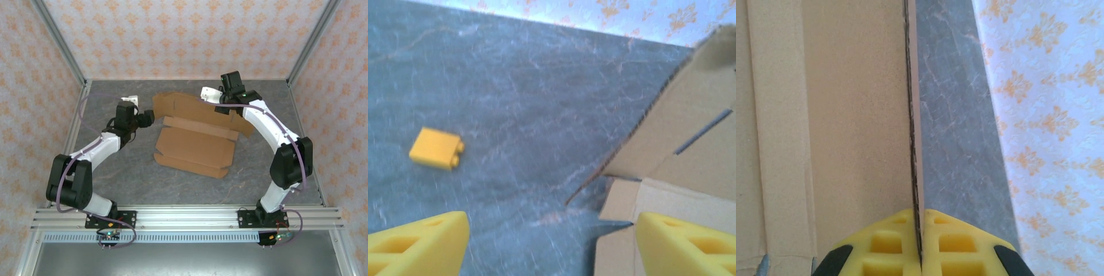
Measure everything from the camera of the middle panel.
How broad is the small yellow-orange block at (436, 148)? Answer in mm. Roughly 42 mm.
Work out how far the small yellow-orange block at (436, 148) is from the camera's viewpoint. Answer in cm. 21.8 cm, roughly.
